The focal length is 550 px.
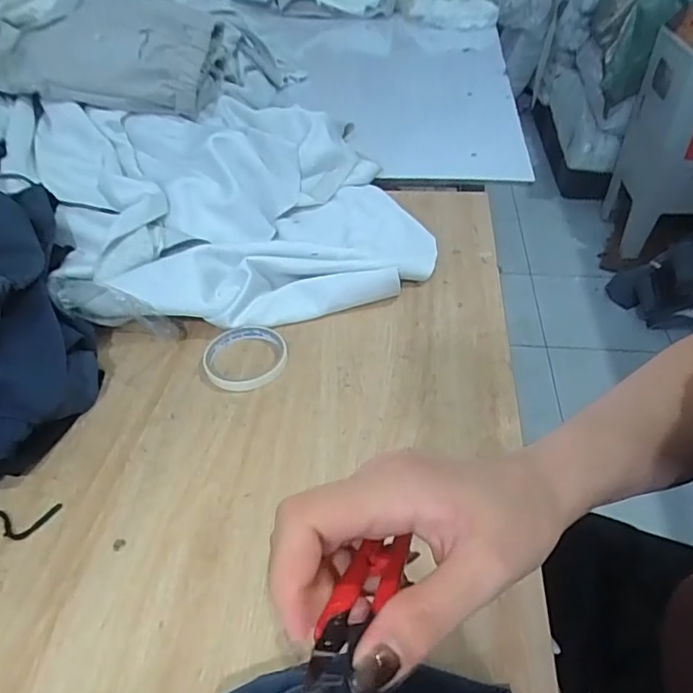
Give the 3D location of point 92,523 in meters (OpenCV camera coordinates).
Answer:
(-0.215, 0.150, 0.468)

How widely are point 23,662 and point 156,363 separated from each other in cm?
30.4

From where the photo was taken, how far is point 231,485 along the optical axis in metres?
0.49

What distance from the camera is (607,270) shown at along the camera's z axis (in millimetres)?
1963

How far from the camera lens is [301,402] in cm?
55.4

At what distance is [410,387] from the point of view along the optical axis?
55.6cm

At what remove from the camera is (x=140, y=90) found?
2.514 feet

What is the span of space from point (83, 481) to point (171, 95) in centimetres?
54.4

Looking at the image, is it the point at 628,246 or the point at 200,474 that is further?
the point at 628,246

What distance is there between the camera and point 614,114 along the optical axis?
1.95 metres

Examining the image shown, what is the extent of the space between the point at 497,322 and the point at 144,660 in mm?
462

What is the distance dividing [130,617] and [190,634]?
0.05 meters

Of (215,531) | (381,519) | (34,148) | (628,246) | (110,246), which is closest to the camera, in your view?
(381,519)

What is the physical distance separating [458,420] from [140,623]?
319 mm

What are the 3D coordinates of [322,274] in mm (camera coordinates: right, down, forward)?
(-28, -86, 656)

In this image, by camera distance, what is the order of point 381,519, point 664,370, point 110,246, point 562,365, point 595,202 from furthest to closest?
point 595,202 > point 562,365 > point 110,246 > point 664,370 > point 381,519

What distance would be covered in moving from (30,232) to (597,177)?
2.10 metres

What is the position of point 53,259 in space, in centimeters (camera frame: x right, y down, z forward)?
(-32.1, -9.5, 61.1)

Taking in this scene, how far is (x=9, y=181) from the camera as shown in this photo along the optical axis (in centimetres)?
66.5

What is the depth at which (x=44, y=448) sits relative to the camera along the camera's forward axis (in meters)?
0.52

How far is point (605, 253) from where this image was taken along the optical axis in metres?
2.03

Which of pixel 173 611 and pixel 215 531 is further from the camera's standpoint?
pixel 215 531
